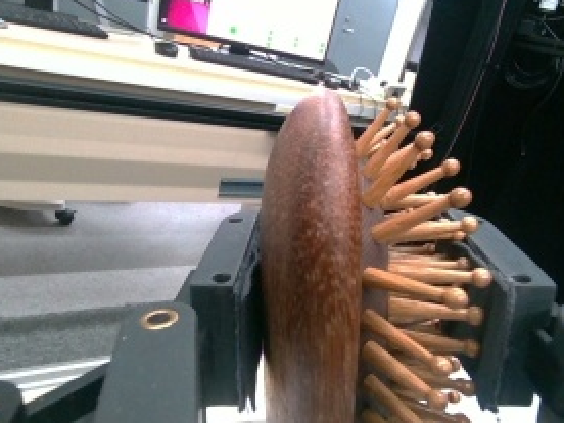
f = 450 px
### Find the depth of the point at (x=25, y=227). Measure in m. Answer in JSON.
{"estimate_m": 1.672}

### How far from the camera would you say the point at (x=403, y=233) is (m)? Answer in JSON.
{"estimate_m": 0.099}

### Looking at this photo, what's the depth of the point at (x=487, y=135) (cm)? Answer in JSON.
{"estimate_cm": 128.1}

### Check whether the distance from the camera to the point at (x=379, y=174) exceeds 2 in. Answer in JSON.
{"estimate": true}

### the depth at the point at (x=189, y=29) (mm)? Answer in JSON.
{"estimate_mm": 1499}

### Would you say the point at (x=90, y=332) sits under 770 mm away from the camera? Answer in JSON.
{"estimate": false}

